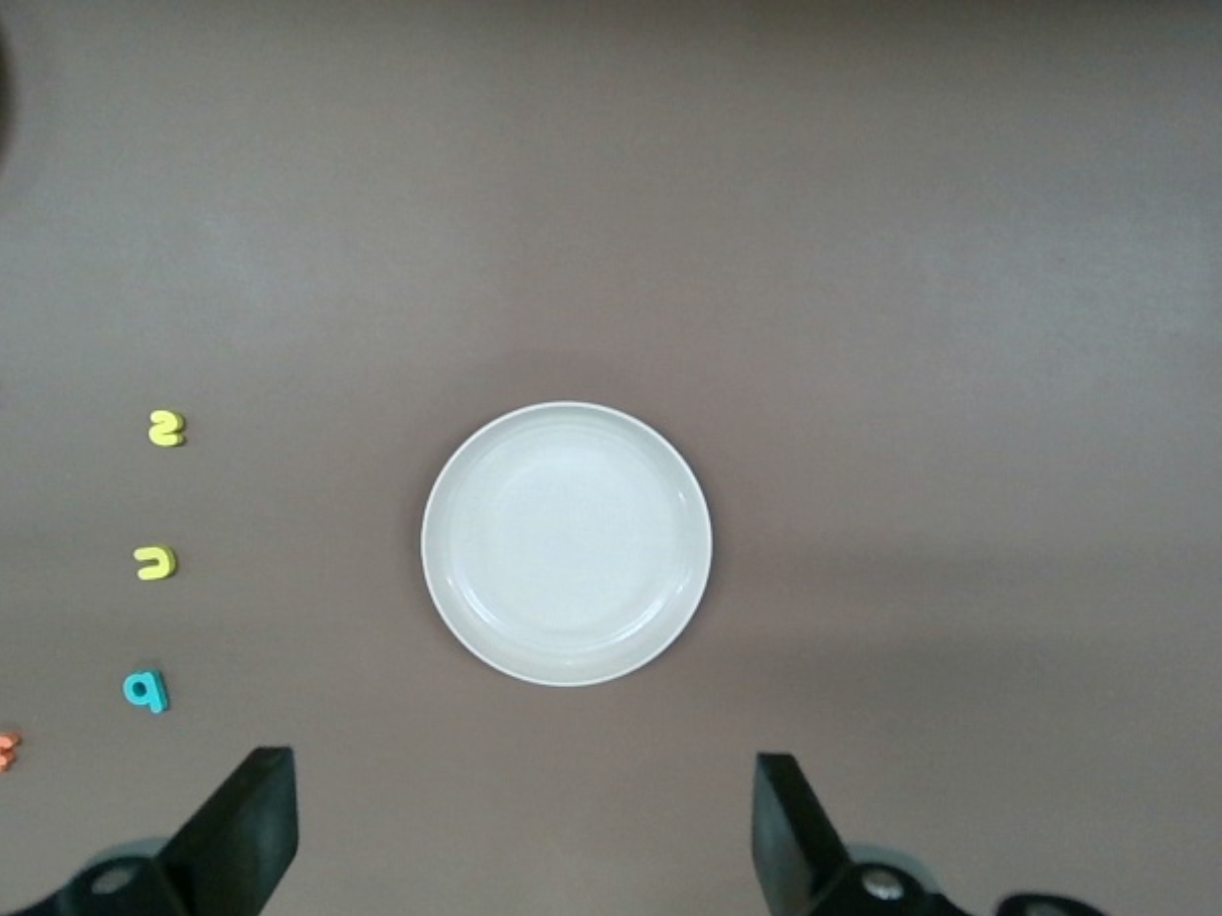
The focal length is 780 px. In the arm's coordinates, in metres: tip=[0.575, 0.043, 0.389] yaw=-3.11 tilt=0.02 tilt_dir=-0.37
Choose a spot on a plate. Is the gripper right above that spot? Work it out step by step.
Plate: pixel (566, 528)
Going straight down, the gripper lands at: (571, 511)
Offset right in the image ≈ -0.003 m
Offset up in the image ≈ -0.012 m
Image right, in the arm's axes = (cos(yaw), sin(yaw)) = (cos(-3.11), sin(-3.11)) = (-1.000, -0.032)
Image up, in the arm's axes = (-sin(yaw), cos(yaw)) = (0.032, -1.000)
Move = offset right × image right + offset up × image up = -0.003 × (-1.000, -0.032) + (-0.012) × (0.032, -1.000) = (0.003, 0.012) m
Goal = tip + move = (0.575, 0.043) + (0.003, 0.012) = (0.578, 0.055) m
Distance to move = √(0.003² + 0.012²) = 0.012 m
Lined up (within 0.02 m)? 0.012 < 0.02, so yes
